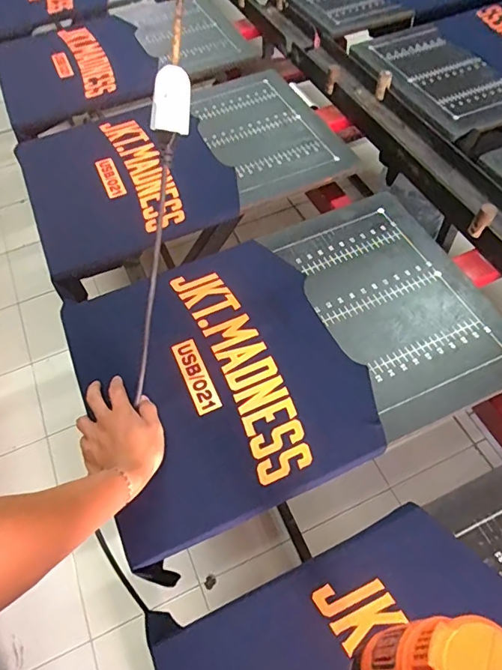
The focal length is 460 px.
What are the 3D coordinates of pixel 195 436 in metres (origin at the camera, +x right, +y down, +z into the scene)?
(-0.072, 0.133, 0.603)

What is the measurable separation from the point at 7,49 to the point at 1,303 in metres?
1.043

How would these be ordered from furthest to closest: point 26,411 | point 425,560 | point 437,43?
point 26,411 → point 437,43 → point 425,560

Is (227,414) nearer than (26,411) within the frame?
Yes

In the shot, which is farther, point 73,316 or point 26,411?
point 26,411

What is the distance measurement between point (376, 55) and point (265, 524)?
47.43 inches

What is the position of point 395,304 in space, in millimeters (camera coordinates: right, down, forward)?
(221, -46, 702)

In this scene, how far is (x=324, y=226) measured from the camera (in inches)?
31.39

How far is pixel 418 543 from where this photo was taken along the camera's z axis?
20.47 inches

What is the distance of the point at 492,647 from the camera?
0.897 ft

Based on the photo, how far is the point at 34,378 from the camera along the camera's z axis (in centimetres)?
178.6

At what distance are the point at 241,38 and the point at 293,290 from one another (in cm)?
89.9

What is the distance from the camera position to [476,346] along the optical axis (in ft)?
2.134

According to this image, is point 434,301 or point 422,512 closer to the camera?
point 422,512

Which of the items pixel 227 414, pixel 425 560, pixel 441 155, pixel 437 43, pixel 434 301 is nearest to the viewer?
pixel 425 560

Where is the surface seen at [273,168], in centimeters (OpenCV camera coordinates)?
(4.3, -32.2, 88.9)

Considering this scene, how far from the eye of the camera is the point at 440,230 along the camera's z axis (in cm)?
181.9

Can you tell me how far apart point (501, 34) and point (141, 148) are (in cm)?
94.7

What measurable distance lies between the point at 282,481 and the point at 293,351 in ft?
0.607

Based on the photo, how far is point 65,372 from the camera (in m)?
1.753

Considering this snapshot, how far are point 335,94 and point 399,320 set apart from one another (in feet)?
2.049

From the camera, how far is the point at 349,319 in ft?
2.272

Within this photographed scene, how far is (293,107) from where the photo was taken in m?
0.991
